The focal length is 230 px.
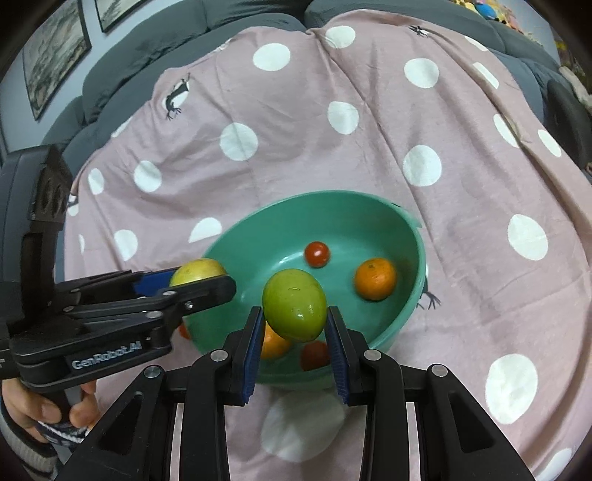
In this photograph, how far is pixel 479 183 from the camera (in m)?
0.230

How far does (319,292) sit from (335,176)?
1.022ft

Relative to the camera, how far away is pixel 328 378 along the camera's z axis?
4.60 inches

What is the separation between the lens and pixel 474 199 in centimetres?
23.4

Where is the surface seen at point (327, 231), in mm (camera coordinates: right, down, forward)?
(39, -27, 269)

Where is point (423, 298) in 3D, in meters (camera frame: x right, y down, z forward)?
(0.128, 0.045, 0.199)

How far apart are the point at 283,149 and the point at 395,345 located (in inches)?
13.70

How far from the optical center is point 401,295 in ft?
0.589

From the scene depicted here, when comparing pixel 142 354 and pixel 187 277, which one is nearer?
pixel 142 354

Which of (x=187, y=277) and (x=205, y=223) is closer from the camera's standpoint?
(x=187, y=277)

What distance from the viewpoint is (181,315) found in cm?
10.5

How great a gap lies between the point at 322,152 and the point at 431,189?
0.202 metres

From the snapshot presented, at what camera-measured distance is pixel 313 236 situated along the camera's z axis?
0.910 feet

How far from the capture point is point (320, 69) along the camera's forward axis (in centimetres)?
32.3

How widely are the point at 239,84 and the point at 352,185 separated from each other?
0.877 ft

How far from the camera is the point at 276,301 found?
4.25 inches

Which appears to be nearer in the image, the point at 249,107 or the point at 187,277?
the point at 187,277

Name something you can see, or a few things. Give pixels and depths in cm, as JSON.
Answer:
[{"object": "green fruit", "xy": [295, 305], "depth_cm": 10.3}, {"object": "bowl", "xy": [370, 207], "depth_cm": 21.7}]
